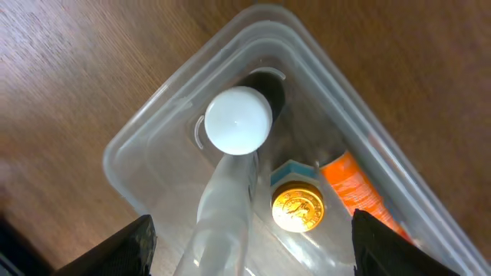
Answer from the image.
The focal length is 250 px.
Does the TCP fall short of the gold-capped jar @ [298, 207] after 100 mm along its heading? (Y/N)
N
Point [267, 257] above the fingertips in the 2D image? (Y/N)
N
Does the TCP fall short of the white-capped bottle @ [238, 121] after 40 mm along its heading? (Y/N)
Y
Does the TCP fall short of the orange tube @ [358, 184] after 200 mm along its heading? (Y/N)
N
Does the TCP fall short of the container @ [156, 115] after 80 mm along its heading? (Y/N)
Y
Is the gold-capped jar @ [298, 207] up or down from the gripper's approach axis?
down
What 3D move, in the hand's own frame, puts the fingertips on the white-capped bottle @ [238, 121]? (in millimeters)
3 to the left, 22 up, 56 forward
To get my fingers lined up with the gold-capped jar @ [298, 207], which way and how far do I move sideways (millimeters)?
40 to the right
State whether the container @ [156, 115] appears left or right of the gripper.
left
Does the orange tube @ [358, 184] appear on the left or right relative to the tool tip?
right
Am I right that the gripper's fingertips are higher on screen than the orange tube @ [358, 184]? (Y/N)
N
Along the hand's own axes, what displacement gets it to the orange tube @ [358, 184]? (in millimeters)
96 to the right, 51 down, 101 forward
